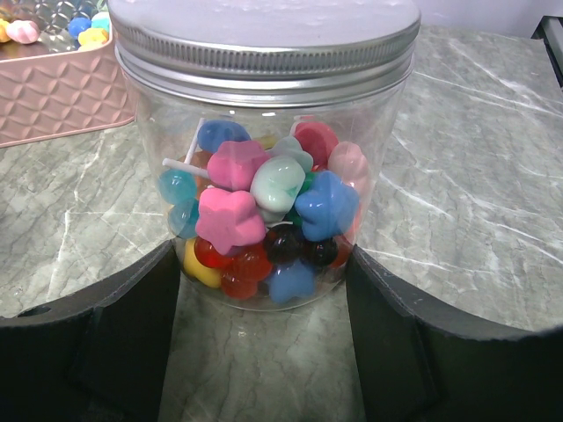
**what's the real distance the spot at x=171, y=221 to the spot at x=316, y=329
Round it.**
approx. 7 cm

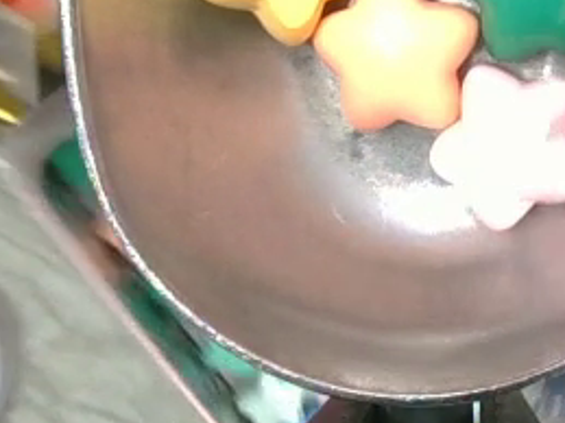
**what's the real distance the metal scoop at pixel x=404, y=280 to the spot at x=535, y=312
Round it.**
approx. 2 cm

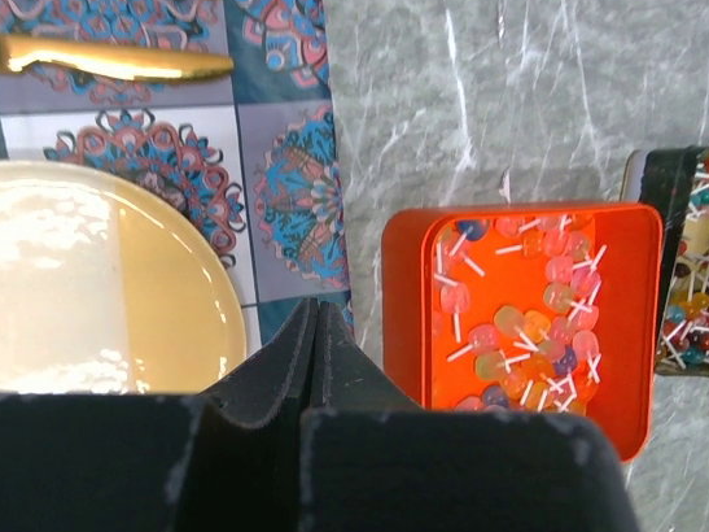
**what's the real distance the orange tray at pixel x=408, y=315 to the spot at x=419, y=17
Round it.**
approx. 19 cm

